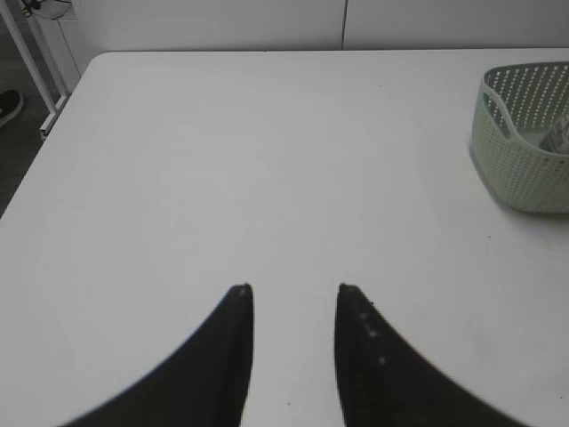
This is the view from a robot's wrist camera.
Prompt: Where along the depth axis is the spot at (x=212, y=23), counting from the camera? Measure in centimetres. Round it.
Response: 63

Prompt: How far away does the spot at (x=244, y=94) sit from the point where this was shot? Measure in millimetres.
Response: 580

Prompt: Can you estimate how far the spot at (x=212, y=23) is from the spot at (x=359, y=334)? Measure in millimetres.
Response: 621

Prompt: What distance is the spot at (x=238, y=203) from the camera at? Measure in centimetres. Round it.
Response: 45

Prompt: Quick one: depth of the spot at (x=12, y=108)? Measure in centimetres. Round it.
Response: 170

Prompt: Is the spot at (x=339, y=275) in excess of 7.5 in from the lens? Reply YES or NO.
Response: YES.

